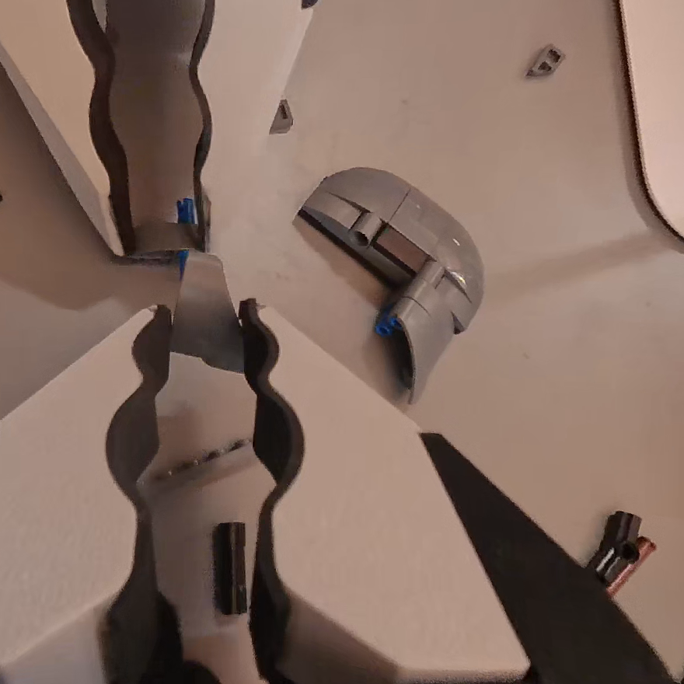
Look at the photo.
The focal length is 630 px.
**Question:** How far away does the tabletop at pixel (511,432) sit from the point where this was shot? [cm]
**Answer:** Approx. 21.9 cm.

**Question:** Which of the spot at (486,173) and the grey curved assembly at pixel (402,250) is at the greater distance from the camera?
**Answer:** The spot at (486,173).

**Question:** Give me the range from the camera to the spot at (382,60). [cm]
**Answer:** Approx. 23.3 cm.

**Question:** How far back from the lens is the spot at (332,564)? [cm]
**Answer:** Approx. 7.4 cm.

